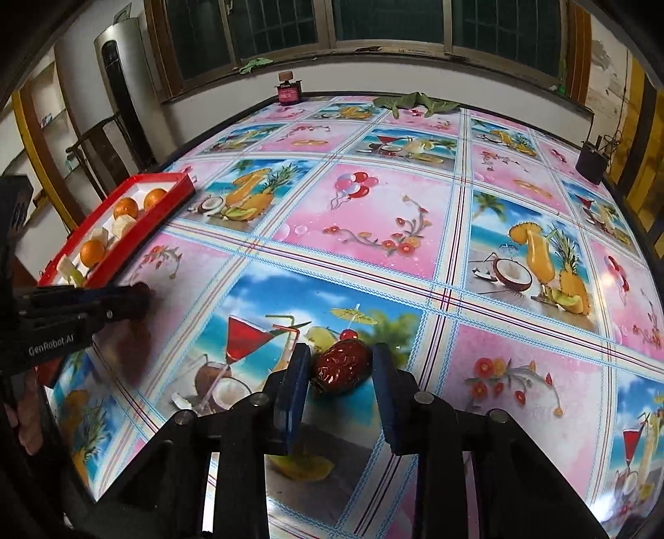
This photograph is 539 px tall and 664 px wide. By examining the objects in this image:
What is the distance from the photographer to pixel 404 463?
3.76 inches

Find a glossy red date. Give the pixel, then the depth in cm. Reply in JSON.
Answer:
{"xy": [342, 368], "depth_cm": 11.0}

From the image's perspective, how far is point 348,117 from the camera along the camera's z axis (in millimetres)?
376

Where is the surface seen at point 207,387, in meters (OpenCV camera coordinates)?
(-0.076, 0.058, 0.125)

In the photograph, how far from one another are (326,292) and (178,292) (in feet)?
0.382

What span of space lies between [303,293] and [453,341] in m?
0.094

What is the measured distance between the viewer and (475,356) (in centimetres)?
12.3

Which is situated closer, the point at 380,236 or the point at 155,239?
the point at 380,236

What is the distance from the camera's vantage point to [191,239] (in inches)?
8.18

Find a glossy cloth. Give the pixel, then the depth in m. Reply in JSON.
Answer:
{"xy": [374, 216], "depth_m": 0.197}

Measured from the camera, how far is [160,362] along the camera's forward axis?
13.5cm

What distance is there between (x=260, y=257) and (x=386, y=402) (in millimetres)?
139

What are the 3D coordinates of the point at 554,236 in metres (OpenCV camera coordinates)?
(0.201, -0.046, 0.171)

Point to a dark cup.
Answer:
(591,163)

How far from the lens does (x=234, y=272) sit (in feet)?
0.575

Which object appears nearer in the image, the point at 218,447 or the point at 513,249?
the point at 218,447

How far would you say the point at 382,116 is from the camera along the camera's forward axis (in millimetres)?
370

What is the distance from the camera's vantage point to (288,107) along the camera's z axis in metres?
0.481

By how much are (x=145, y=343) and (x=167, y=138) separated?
2079 mm

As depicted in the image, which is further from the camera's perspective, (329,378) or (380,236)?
(380,236)

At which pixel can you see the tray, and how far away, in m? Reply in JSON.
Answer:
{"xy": [137, 235], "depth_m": 0.199}
